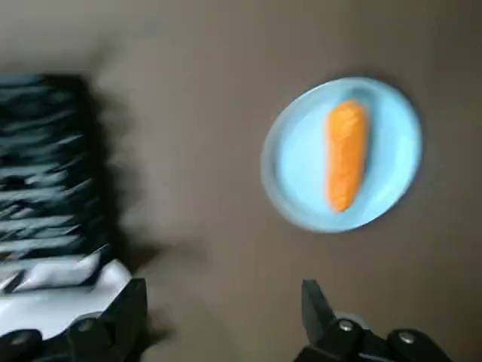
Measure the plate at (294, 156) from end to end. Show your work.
True size ≈ 19.7 cm
Endpoints: (272, 201), (412, 107)
Size in pixels = √((412 - 272)² + (201 - 107)²) = 169 px
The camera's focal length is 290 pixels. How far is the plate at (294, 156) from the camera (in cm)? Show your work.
Distance from the camera = focal length · true size / size in pixels = 290 · 19.7 / 169 = 33.8 cm
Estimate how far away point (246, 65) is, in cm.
32.2
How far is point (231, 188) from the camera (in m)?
0.368
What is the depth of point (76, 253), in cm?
32.2
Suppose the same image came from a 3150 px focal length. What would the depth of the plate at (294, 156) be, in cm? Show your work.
Distance from the camera = focal length · true size / size in pixels = 3150 · 19.7 / 169 = 367.2 cm
